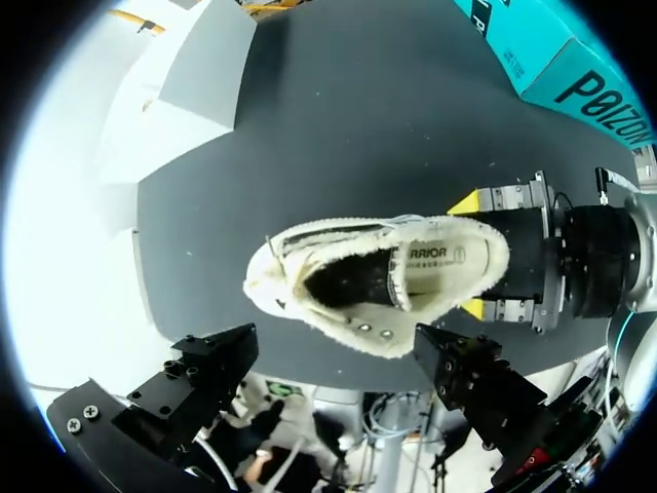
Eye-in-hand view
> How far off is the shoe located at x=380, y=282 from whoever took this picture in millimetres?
158
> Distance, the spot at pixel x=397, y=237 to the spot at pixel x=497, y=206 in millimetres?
100
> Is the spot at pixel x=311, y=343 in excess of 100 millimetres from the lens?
Yes
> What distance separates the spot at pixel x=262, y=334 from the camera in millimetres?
286
